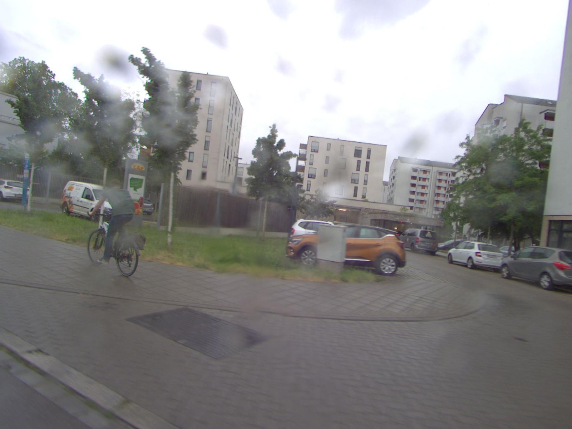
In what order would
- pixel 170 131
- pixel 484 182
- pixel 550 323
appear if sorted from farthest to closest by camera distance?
pixel 484 182 > pixel 170 131 > pixel 550 323

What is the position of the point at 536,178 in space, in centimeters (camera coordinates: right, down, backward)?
(1556, -216, -2133)

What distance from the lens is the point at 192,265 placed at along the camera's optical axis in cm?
828

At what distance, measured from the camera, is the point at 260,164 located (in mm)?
18924

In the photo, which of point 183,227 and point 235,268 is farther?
point 183,227

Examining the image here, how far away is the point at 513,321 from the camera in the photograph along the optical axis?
21.6 feet

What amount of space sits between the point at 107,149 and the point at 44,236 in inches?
140

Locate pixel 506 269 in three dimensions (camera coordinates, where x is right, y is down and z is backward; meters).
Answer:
(9.91, 2.37, -15.41)

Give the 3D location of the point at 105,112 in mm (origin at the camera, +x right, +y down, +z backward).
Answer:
(-6212, -3399, -12555)

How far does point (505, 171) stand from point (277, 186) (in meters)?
18.2

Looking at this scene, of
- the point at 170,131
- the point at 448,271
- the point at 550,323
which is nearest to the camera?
the point at 550,323

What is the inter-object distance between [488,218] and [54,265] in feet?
82.6

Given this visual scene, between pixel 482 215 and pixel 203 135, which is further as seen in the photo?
pixel 203 135

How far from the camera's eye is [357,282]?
29.1ft

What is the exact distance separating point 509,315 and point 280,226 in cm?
2057

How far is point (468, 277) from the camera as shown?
13.8 metres

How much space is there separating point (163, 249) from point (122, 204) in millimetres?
3612

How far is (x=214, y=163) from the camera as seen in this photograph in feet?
192

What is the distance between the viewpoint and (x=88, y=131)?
12058 mm

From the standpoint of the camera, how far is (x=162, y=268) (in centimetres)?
767

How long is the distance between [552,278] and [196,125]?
13485 mm

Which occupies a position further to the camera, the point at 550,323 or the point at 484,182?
the point at 484,182

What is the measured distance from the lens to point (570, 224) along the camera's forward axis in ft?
67.2
